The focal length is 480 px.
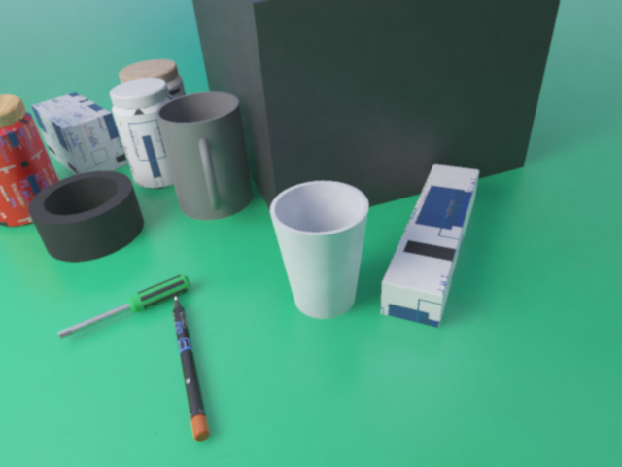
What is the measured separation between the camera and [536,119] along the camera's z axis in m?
0.683

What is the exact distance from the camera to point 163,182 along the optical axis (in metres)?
0.585

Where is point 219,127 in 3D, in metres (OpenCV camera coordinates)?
(-0.091, -0.105, 0.477)

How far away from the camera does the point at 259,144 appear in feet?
1.627

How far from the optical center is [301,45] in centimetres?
41.0

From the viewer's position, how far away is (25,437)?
327mm

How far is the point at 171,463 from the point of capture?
0.307m

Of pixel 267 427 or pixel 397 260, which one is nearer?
pixel 267 427

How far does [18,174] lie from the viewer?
51.1 cm

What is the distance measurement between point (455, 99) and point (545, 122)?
0.822 feet

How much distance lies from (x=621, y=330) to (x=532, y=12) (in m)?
0.299

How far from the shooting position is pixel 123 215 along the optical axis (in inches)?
19.23

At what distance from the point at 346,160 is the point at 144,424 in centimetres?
30.0

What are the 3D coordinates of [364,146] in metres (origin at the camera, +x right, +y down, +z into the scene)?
(0.054, -0.087, 0.487)

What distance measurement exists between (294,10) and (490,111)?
243 mm

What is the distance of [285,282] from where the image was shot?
441mm

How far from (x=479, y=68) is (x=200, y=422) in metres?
0.409

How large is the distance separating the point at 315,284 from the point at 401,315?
7.7 cm

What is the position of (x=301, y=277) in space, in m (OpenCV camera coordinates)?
(-0.007, 0.034, 0.374)
